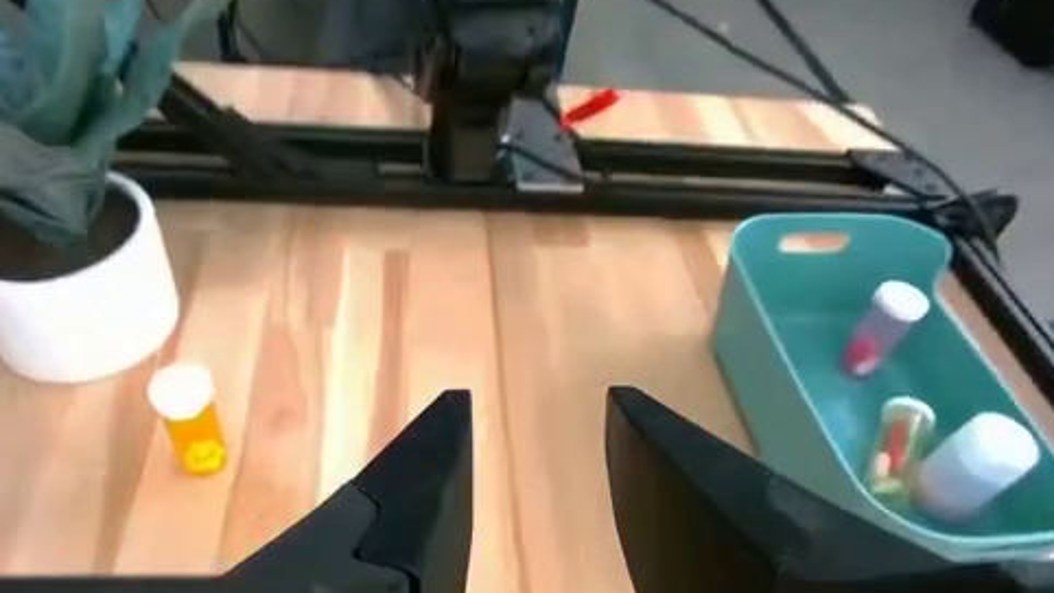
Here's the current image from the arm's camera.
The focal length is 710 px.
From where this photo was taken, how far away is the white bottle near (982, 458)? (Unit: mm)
334 mm or so.
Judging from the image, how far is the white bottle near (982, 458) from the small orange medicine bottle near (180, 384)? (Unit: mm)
About 374 mm.
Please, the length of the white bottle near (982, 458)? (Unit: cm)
I'd put the white bottle near (982, 458) at 6.2 cm.
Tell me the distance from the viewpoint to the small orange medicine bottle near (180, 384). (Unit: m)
About 0.313 m from the camera.
